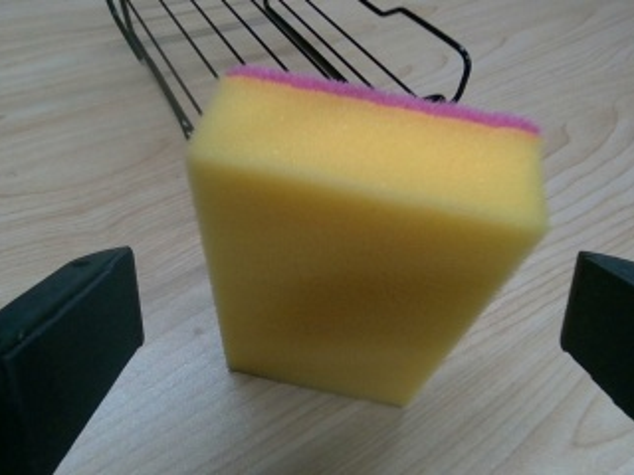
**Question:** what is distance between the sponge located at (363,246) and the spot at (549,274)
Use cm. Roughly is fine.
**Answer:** Around 16 centimeters.

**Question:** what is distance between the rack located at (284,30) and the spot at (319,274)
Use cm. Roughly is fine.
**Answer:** Around 26 centimeters.

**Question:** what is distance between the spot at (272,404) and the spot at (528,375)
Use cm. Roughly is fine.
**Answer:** Around 10 centimeters.

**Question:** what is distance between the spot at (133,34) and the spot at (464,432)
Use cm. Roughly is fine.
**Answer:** Around 31 centimeters.

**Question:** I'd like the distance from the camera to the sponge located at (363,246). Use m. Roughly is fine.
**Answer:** 0.09 meters from the camera.

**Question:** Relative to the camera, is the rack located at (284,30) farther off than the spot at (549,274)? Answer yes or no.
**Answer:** Yes.

